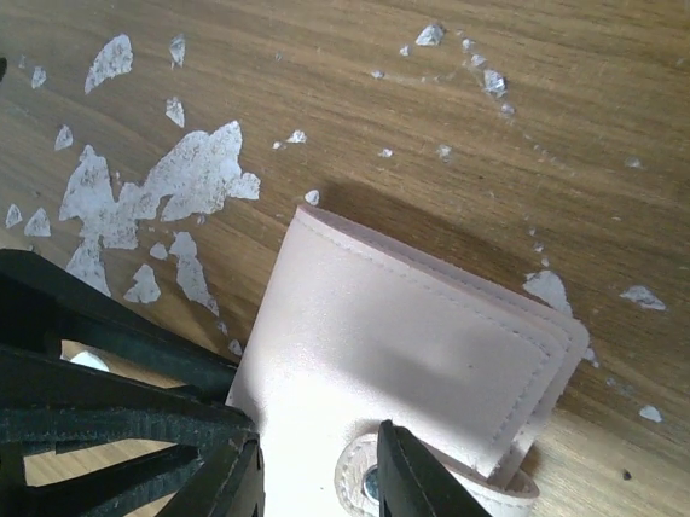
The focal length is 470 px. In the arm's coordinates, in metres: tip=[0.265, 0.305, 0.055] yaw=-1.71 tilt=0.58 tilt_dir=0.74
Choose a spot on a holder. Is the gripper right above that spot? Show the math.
Holder: at (413, 350)
Going straight down, the gripper lands at: (366, 413)
Error right in the image ~ 0.012 m
Error up in the image ~ 0.017 m
Image right, in the arm's axes = (cos(yaw), sin(yaw)) = (cos(-1.71), sin(-1.71)) = (-0.139, -0.990)
Image up, in the arm's axes = (-sin(yaw), cos(yaw)) = (0.990, -0.139)
Move = error right * image right + error up * image up = 0.012 * (-0.139, -0.990) + 0.017 * (0.990, -0.139) = (0.015, -0.014) m
Target = tip + move = (0.265, 0.305) + (0.015, -0.014) = (0.280, 0.291) m
Length of the move = sqrt(0.015**2 + (-0.014)**2) = 0.021 m
Lined up (within 0.02 m)? 0.021 >= 0.02, so no
